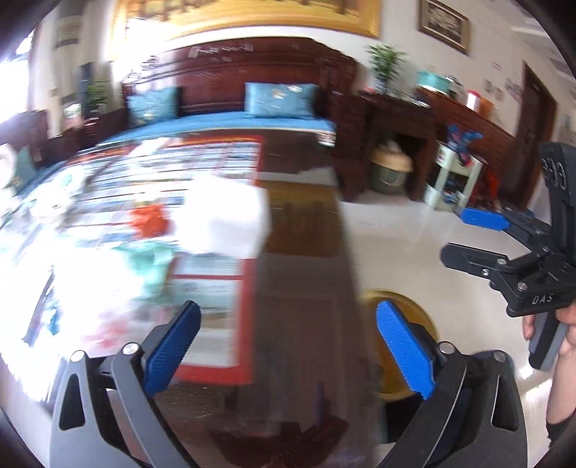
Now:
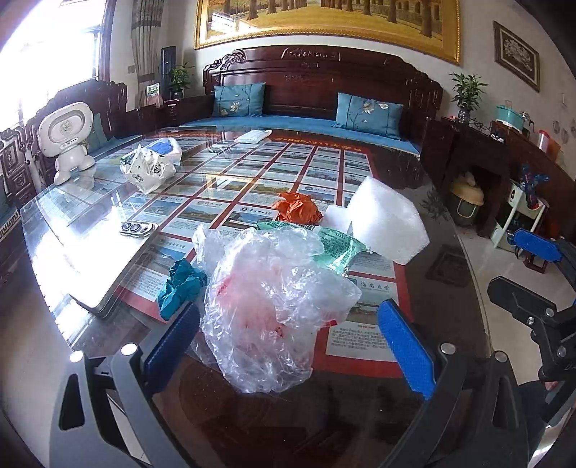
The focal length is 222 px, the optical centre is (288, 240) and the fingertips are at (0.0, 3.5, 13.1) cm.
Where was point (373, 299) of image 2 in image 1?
[209, 301]
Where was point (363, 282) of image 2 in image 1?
[203, 285]
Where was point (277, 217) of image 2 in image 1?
[139, 231]
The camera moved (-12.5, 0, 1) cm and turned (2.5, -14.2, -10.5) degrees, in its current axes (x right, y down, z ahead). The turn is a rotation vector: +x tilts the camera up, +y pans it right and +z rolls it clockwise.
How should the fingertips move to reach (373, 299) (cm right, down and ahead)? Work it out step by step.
Match in image 1: (209, 301)
Lens distortion: too large to triangulate
Depth by eye: about 21.6 cm
Right of the camera: about 8.9 cm
Down from the camera: about 6.2 cm
From the fingertips = (right, down, depth) - fingertips = (8.9, 6.2, 21.6) - (0.0, 3.5, 13.1) = (8.9, 2.7, 8.5) cm
Between the fingers? no
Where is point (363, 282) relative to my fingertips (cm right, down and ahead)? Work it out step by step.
Match in image 1: (203, 285)
Lens distortion: too large to triangulate
Depth by eye: about 23.4 cm
Right of the camera: about 8.3 cm
Down from the camera: about 4.7 cm
From the fingertips = (right, down, depth) - fingertips = (8.3, 4.7, 23.4) - (0.0, 3.5, 13.1) = (8.3, 1.2, 10.3) cm
Between the fingers? no
